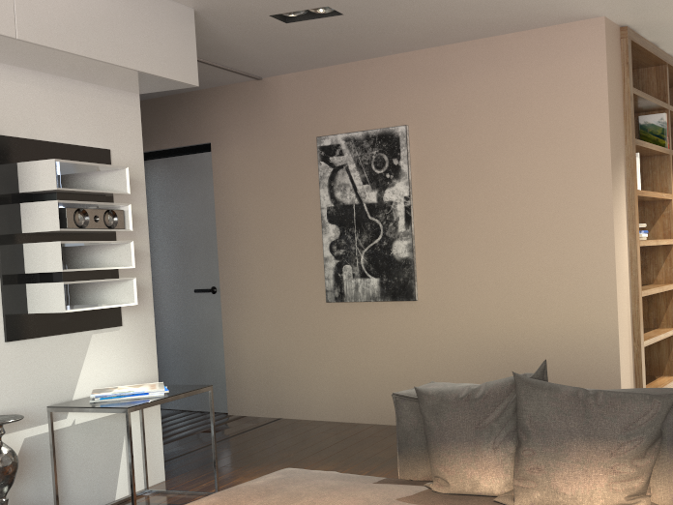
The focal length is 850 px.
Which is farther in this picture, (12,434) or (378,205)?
(378,205)

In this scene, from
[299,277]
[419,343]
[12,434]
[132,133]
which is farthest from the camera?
[299,277]

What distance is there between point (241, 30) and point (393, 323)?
82.6 inches

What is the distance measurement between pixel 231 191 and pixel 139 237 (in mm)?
1934

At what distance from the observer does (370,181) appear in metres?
5.85

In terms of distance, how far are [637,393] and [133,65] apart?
2901 mm

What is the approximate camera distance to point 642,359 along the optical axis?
16.5ft

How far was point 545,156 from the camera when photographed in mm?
5084

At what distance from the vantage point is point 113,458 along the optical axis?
14.8 feet

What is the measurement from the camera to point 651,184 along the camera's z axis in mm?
5880

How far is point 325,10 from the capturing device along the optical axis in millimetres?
4748

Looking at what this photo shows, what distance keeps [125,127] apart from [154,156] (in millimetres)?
2497

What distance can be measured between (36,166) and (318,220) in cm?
242

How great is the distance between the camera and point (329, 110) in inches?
240

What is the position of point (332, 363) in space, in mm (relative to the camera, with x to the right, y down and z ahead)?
(-28, 790, 6137)

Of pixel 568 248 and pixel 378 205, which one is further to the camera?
pixel 378 205

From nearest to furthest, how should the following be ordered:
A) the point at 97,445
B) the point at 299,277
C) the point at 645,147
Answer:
the point at 97,445 < the point at 645,147 < the point at 299,277

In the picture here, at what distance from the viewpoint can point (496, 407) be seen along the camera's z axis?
101 inches

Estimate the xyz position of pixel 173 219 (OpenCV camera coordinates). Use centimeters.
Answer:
(-127, -26, 712)

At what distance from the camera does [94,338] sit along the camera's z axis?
446cm

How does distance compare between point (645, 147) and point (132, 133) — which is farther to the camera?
point (645, 147)

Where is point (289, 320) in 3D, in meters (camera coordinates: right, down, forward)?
(-0.33, 0.50, 6.36)

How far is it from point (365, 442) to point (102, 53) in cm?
272
